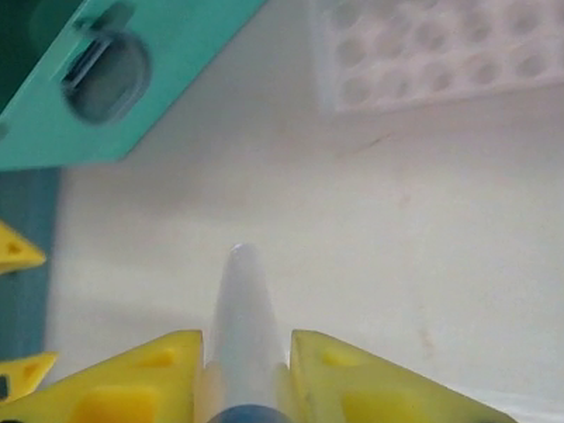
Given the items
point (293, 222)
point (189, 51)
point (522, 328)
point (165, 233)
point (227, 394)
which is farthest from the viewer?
point (165, 233)

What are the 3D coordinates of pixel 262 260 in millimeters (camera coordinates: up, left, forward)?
(-29, 12, 340)

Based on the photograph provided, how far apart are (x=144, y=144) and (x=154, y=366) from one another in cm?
30.8

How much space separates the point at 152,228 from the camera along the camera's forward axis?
375mm

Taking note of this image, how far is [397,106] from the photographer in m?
0.29

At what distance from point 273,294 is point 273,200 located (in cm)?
5.7

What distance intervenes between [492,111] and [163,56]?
0.567 ft

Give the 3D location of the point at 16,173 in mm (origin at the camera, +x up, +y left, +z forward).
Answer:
(30, 214, 429)

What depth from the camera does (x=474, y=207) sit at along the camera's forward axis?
28.3 cm

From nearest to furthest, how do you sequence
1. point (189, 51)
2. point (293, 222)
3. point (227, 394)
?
point (227, 394)
point (189, 51)
point (293, 222)

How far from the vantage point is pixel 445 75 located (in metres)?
0.28

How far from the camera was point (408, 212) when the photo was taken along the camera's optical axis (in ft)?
0.98

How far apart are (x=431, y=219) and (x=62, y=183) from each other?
272 mm

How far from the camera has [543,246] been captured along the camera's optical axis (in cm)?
27.2

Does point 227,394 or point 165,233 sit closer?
point 227,394

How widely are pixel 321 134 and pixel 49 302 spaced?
0.26 m

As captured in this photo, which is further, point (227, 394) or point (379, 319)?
point (379, 319)

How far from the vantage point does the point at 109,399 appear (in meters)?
0.07

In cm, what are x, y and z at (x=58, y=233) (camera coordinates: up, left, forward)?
(-1.7, 17.2, 41.7)

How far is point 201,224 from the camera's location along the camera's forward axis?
1.172 feet

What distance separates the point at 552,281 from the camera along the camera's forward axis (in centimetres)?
27.3

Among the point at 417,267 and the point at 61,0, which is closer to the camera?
the point at 417,267
